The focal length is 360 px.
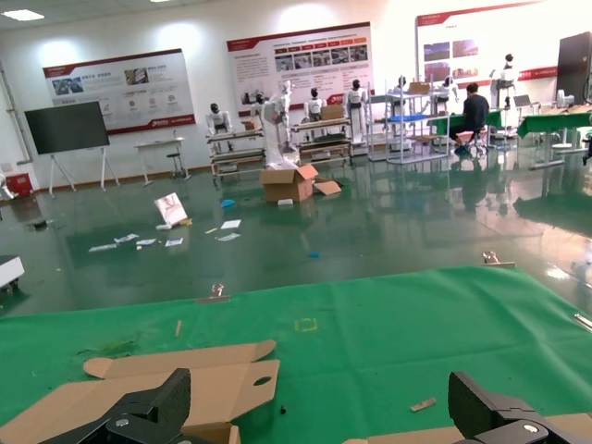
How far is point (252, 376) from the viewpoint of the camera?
0.49 m

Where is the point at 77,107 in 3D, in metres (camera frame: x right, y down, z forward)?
(-3.681, -1.945, 5.981)

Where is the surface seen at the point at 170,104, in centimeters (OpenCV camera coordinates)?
(-228.5, -215.9, 647.3)

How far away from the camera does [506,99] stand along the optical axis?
6.13 m

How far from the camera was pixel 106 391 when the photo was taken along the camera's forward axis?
0.51 meters

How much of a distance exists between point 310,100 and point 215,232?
156.62 inches

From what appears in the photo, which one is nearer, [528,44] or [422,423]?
[422,423]

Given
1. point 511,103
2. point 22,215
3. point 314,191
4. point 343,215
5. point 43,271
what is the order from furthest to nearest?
point 511,103 → point 22,215 → point 314,191 → point 343,215 → point 43,271

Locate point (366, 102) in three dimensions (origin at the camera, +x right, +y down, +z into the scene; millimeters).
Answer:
(1266, -2252, 6668)

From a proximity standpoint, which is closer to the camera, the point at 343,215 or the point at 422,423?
the point at 422,423

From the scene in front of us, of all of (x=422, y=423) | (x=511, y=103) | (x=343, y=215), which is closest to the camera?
(x=422, y=423)

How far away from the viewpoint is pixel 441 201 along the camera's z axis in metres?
4.16

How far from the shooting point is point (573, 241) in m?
2.85

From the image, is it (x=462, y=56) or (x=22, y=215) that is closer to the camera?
(x=22, y=215)

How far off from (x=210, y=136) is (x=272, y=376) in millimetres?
6175

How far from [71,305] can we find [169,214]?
1.50 m

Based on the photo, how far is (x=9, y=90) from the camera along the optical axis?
6096 millimetres

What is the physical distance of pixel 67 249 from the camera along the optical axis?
369.5cm

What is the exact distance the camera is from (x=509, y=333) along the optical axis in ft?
1.76

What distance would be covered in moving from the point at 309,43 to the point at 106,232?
4706 millimetres

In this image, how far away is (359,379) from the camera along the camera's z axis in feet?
1.59

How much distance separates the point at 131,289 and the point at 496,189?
4.18m

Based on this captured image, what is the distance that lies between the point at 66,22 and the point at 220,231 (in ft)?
16.51
